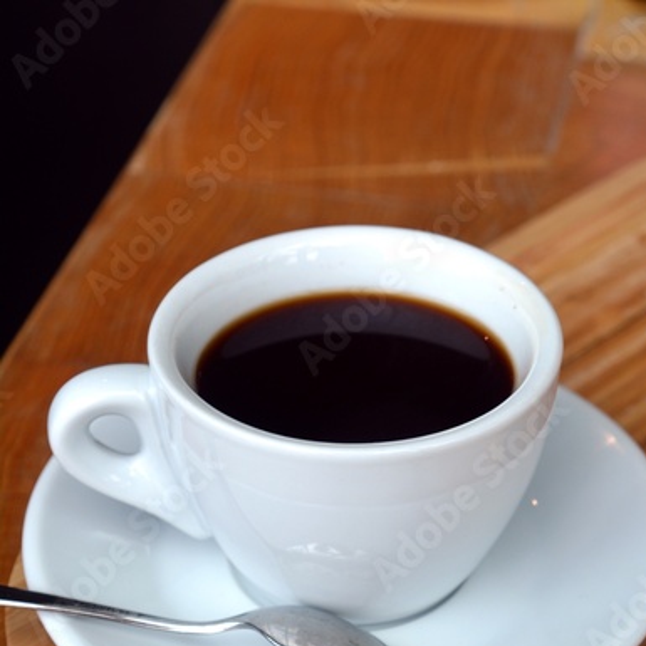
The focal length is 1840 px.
- Please tell me the depth of the cup handle located at x=111, y=463 as seen from the camera. (Unit: millimetres)
- 411 mm.
- Please tell me the depth of the white coffee cup located at x=306, y=484 as seen from the camera. (Unit: millimetres)
- 368 mm.
- Please tell me the depth of the black coffee located at x=354, y=368 as seen from the camera. (Unit: millimetres)
- 410 mm.
- Please tell me the depth of pixel x=119, y=556 as seen from the camera. (Unit: millimetres)
- 415 mm.
- Please tell me the depth of the cup rim located at x=346, y=450 as seen from the camera. (Unit: millimetres)
- 362 mm.
